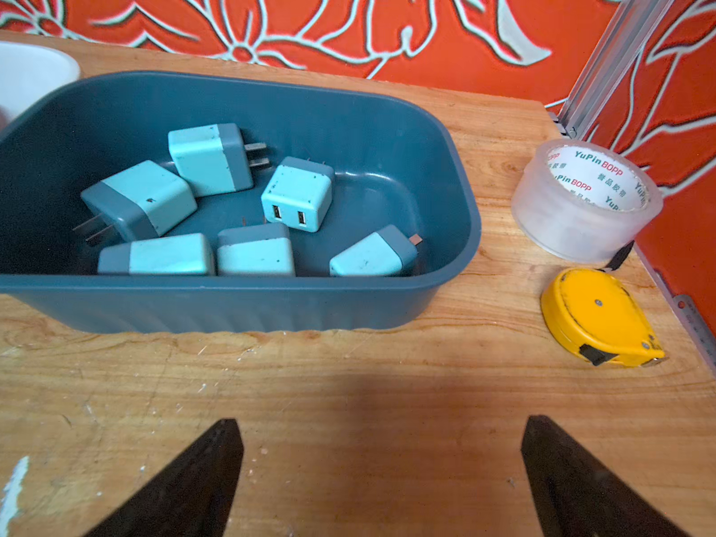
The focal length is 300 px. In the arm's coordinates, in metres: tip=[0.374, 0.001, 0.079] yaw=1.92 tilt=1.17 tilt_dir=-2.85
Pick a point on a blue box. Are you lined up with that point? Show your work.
Blue box: pixel (222, 307)
Going straight down, the gripper lands at: (366, 468)
Offset right in the picture ~ -0.074 m
Offset up in the picture ~ 0.055 m
Picture right, in the arm's axes = (cos(yaw), sin(yaw)) = (cos(1.92), sin(1.92)) = (-0.342, 0.940)
Picture up, in the arm's axes = (-sin(yaw), cos(yaw)) = (-0.940, -0.342)
Move = offset right * picture right + offset up * picture up = -0.074 * (-0.342, 0.940) + 0.055 * (-0.940, -0.342) = (-0.026, -0.088) m
Goal = tip + move = (0.374, 0.001) + (-0.026, -0.088) = (0.348, -0.087) m
Distance to move = sqrt((-0.026)**2 + (-0.088)**2) = 0.092 m
Lined up (within 0.02 m)? 0.092 >= 0.02, so no
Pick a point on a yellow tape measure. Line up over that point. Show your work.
Yellow tape measure: pixel (598, 321)
Going straight down, the gripper lands at: (366, 468)
Offset right in the picture ~ 0.140 m
Offset up in the picture ~ 0.072 m
Picture right, in the arm's axes = (cos(yaw), sin(yaw)) = (cos(1.92), sin(1.92)) = (-0.342, 0.940)
Picture up, in the arm's axes = (-sin(yaw), cos(yaw)) = (-0.940, -0.342)
Move = offset right * picture right + offset up * picture up = 0.140 * (-0.342, 0.940) + 0.072 * (-0.940, -0.342) = (-0.116, 0.107) m
Goal = tip + move = (0.374, 0.001) + (-0.116, 0.107) = (0.258, 0.108) m
Distance to move = sqrt((-0.116)**2 + 0.107**2) = 0.158 m
Lined up already (within 0.02 m)? 0.158 >= 0.02, so no
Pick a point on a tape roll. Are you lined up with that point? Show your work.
Tape roll: pixel (584, 204)
Going straight down, the gripper lands at: (366, 468)
Offset right in the picture ~ 0.147 m
Offset up in the picture ~ 0.147 m
Picture right, in the arm's axes = (cos(yaw), sin(yaw)) = (cos(1.92), sin(1.92)) = (-0.342, 0.940)
Picture up, in the arm's axes = (-sin(yaw), cos(yaw)) = (-0.940, -0.342)
Move = offset right * picture right + offset up * picture up = 0.147 * (-0.342, 0.940) + 0.147 * (-0.940, -0.342) = (-0.188, 0.088) m
Goal = tip + move = (0.374, 0.001) + (-0.188, 0.088) = (0.186, 0.089) m
Distance to move = sqrt((-0.188)**2 + 0.088**2) = 0.208 m
Lined up (within 0.02 m)? 0.208 >= 0.02, so no
